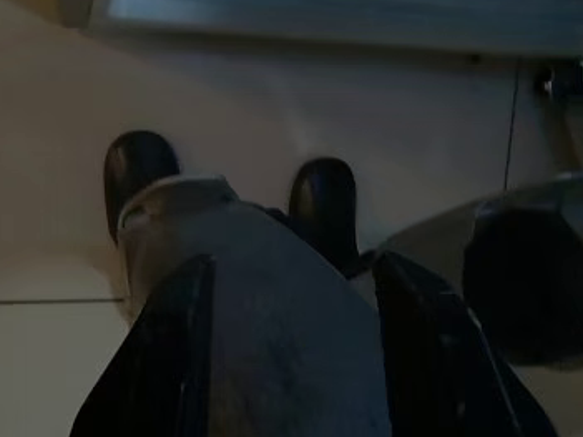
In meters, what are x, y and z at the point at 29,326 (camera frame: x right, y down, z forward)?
(-0.230, 0.095, 0.583)

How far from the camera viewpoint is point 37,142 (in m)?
0.566

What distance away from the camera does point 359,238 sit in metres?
0.678

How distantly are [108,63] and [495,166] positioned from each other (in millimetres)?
401

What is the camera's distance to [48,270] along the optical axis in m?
0.582

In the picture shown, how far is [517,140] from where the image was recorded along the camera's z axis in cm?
71.6

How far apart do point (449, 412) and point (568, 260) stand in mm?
269

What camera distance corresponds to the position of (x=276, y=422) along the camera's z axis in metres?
0.123

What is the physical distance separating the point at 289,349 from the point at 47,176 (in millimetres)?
482

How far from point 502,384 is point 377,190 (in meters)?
0.599

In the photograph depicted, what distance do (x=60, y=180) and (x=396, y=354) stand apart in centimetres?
52.5

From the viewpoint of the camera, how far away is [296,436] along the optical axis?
12.1cm

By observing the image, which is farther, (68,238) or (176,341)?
(68,238)

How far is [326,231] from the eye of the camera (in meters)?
0.645

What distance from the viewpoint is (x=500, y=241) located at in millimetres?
355

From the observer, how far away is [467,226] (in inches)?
15.13

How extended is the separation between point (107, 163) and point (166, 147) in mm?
54

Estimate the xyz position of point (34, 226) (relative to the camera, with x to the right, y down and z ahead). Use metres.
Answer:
(-0.222, 0.007, 0.573)

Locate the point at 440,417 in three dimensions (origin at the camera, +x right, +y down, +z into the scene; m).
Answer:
(0.018, 0.024, 0.082)
